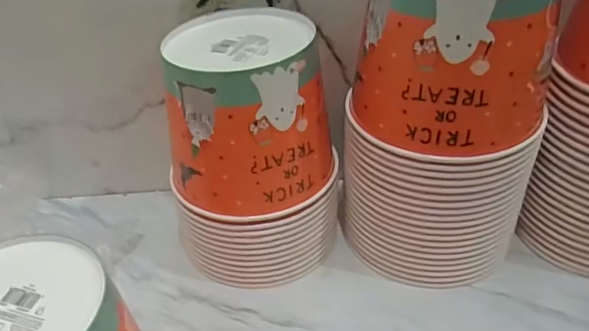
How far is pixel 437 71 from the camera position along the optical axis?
0.388 meters

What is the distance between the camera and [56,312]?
0.315 metres

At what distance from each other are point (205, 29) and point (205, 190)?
144 millimetres

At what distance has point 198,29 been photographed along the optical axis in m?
0.469

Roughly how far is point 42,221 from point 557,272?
0.513 meters

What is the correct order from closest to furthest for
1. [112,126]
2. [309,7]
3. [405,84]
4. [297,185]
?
[405,84] → [297,185] → [309,7] → [112,126]

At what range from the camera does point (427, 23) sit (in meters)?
0.376

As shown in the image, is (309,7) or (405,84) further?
(309,7)

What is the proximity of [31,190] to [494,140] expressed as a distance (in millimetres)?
500

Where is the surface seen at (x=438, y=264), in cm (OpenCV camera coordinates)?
(13.1, 9.1, 49.1)

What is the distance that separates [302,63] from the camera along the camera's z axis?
1.357ft

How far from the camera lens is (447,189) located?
1.535 ft

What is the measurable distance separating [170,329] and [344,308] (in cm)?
16.1

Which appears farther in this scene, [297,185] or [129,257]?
[129,257]

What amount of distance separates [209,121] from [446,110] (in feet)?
0.590

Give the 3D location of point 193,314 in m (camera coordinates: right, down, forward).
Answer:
(-0.095, 0.140, 0.475)

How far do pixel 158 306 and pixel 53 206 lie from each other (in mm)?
215

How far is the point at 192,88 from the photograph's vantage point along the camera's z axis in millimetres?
406

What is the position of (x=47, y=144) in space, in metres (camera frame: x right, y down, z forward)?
(-0.284, -0.025, 0.578)

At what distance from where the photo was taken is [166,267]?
52.9cm

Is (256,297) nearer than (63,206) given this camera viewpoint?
Yes

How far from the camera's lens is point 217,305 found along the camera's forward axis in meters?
0.486

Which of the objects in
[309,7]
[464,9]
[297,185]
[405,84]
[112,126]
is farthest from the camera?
[112,126]
